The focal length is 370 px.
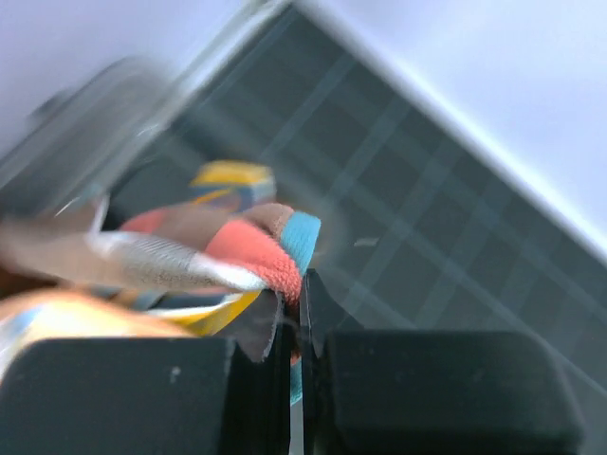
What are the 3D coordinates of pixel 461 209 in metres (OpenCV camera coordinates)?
(0.237, -0.030, 0.561)

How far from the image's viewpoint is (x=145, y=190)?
448mm

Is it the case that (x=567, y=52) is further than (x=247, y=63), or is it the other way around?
(x=247, y=63)

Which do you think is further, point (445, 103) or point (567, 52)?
point (445, 103)

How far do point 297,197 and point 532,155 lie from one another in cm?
36.7

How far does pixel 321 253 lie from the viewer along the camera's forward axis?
0.49m

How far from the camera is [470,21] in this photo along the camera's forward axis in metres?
0.45

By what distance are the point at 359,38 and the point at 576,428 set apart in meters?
0.62

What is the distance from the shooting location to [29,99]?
13.18 inches

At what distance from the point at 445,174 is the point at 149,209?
42.1 centimetres

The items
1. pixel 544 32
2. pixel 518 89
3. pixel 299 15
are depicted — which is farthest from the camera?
pixel 299 15

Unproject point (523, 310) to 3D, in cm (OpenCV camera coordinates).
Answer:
(33.2, 12.3, 56.0)

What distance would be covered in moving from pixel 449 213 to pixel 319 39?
0.32 m

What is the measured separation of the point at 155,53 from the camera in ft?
1.50

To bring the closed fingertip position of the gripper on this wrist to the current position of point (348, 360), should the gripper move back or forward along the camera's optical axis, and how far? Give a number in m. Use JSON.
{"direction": "back", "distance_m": 0.114}

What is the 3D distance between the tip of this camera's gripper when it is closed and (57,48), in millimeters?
327

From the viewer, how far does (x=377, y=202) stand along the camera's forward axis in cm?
52.8

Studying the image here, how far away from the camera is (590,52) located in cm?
40.4

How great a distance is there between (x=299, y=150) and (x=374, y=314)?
245mm

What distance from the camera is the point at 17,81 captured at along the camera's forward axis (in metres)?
0.31

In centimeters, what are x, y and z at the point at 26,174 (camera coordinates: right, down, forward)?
(-27.1, -5.3, 35.8)

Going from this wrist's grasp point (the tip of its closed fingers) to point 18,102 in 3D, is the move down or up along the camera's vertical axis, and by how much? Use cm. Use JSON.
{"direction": "up", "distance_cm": 13.1}

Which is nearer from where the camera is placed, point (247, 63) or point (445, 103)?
point (247, 63)

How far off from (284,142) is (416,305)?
0.953 ft

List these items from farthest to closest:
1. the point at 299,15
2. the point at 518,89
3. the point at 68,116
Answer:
the point at 299,15 > the point at 518,89 > the point at 68,116

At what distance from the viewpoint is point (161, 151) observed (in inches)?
18.06

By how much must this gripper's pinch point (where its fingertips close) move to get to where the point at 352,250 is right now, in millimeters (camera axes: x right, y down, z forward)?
(68, 10, 357)
